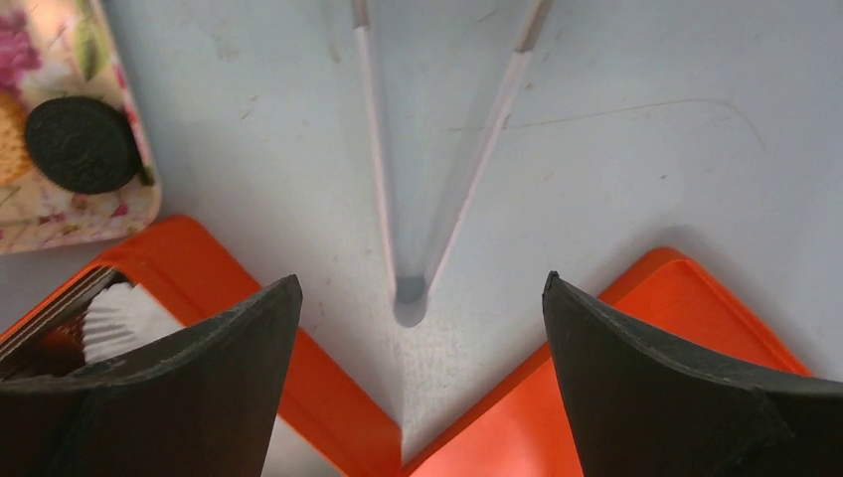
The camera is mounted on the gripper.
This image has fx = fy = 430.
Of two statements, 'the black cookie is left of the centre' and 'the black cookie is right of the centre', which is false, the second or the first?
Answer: the second
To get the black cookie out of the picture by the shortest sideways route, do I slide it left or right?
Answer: left
